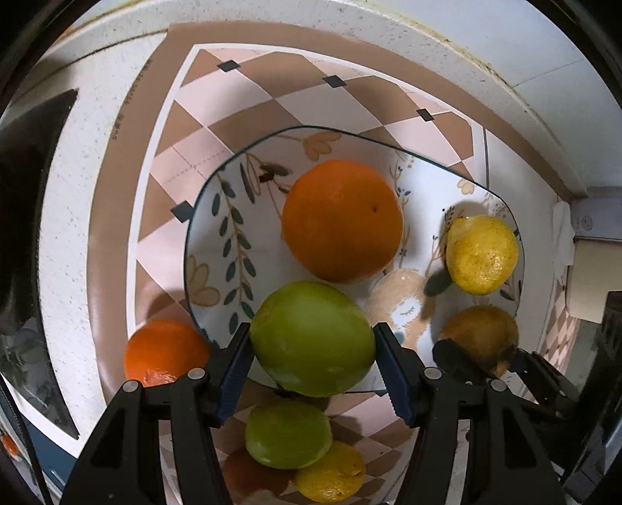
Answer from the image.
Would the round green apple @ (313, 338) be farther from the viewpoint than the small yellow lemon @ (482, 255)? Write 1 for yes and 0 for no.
0
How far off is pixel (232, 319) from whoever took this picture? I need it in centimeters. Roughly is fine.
I'd say 13 centimeters.
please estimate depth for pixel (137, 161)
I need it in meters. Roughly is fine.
0.12 meters, roughly.
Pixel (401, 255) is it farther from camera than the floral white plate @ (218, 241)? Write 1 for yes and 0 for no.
1
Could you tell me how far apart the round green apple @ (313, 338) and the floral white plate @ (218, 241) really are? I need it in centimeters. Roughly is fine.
7 centimeters or so.
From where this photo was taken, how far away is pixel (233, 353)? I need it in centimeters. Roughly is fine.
Close to 9 centimeters.
